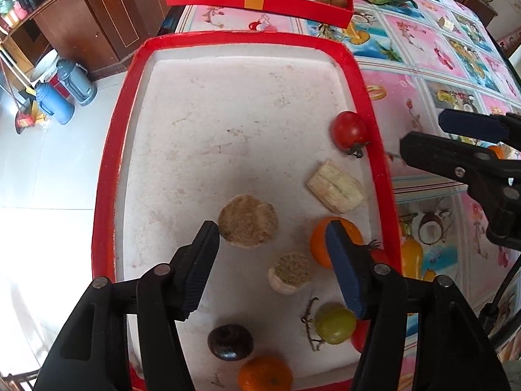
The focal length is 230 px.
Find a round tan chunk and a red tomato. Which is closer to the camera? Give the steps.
Round tan chunk: at (247, 222), depth ≈ 12.5 cm
Red tomato: at (349, 134), depth ≈ 16.4 cm
Compare the depths: 12.5 < 16.4
Closer: round tan chunk
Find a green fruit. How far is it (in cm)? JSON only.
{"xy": [337, 324], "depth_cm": 11.7}
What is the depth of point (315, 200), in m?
0.165
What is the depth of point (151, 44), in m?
0.172
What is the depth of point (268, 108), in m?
0.188
